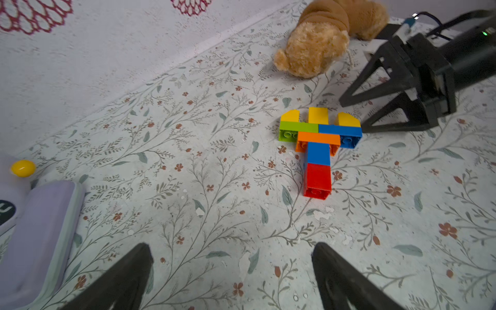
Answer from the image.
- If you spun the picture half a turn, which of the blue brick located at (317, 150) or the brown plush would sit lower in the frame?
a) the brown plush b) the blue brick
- a
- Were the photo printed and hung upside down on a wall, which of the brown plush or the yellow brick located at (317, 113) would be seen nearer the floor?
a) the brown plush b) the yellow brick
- a
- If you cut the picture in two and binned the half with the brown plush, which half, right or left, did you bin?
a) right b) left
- a
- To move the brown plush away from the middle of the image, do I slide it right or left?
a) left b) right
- b
